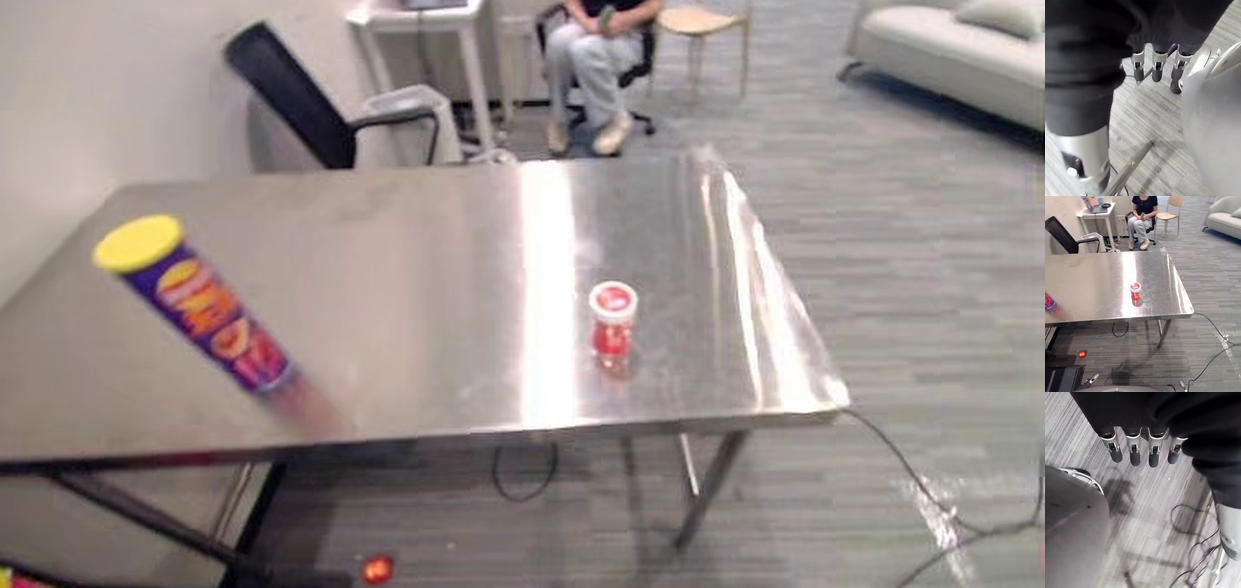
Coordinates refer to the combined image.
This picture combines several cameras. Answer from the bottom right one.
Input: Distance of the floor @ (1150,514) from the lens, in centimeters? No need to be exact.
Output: 64 cm
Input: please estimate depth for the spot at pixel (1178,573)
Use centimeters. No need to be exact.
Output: 71 cm
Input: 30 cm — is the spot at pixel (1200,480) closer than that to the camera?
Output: No
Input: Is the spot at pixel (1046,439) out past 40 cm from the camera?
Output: Yes
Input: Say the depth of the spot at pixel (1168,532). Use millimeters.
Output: 675 mm
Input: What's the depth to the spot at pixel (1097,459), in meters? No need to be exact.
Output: 0.56 m
